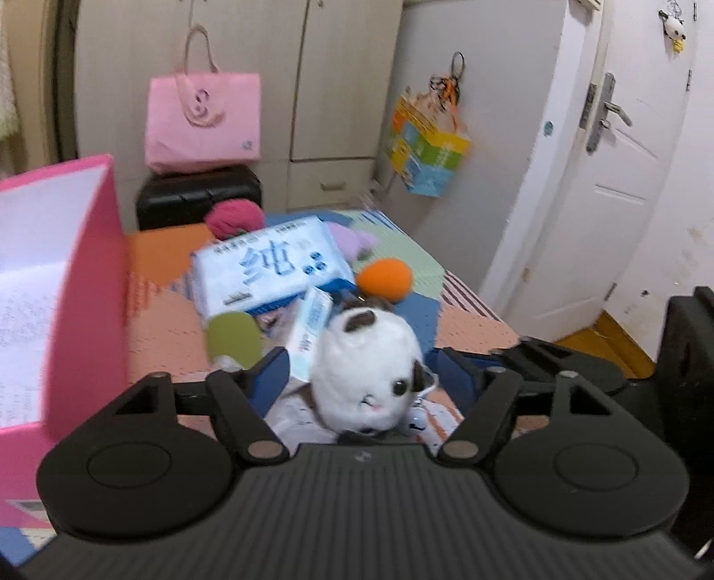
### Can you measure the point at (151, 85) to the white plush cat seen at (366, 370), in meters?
about 0.92 m

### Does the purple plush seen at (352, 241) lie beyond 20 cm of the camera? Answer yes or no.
yes

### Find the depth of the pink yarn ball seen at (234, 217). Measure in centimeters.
about 29 cm

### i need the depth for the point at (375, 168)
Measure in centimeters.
about 126 cm

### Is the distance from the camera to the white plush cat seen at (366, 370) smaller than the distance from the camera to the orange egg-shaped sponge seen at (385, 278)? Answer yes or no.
yes

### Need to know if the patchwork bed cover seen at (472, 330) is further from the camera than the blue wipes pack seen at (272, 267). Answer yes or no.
yes

